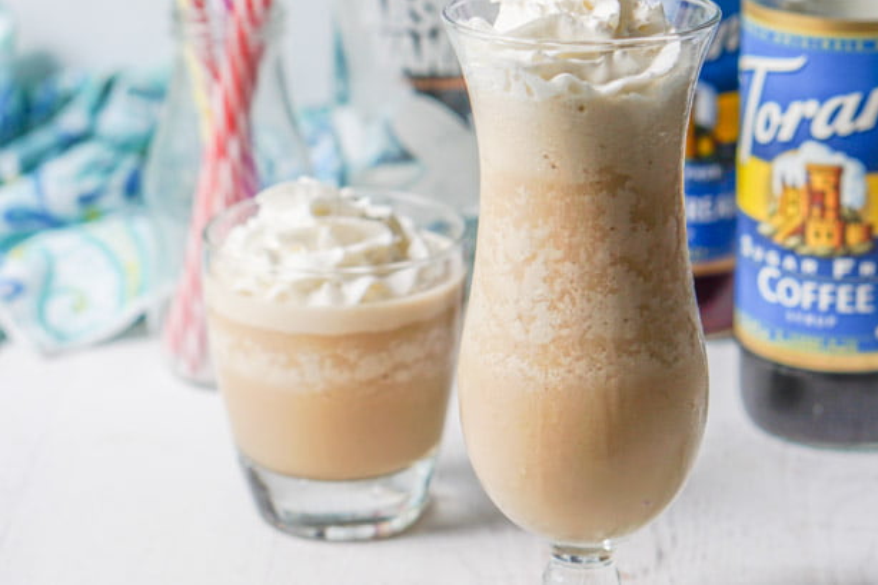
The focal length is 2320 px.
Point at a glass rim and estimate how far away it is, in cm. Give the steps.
Position in the image: (591, 43)
Edge pixels: (451, 26), (719, 17)
Span in pixels = √((719 − 451)² + (26 − 17)²) = 268 px
True span ≈ 7.3 cm
Depth = focal length × true span / span in pixels = 2320 × 7.3 / 268 = 63.2 cm
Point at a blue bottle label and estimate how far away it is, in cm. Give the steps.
Position in the image: (838, 190)
Edge pixels: (835, 371), (841, 22)
Span in pixels = √((841 − 835)² + (371 − 22)²) = 349 px
True span ≈ 11.4 cm
Depth = focal length × true span / span in pixels = 2320 × 11.4 / 349 = 75.8 cm
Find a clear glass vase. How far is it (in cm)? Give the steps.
Position in the image: (189, 159)
Edge pixels: (172, 368), (278, 10)
Span in pixels = √((278 − 172)² + (368 − 10)²) = 373 px
True span ≈ 13.5 cm
Depth = focal length × true span / span in pixels = 2320 × 13.5 / 373 = 84.0 cm
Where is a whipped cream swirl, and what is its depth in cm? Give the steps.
Position in the image: (328, 249)
Edge pixels: (222, 246), (445, 255)
Span in pixels = √((445 − 222)² + (255 − 246)²) = 223 px
True span ≈ 6.8 cm
Depth = focal length × true span / span in pixels = 2320 × 6.8 / 223 = 70.7 cm
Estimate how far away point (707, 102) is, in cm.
83.9
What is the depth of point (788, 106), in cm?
75.6
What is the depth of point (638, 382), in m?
0.637
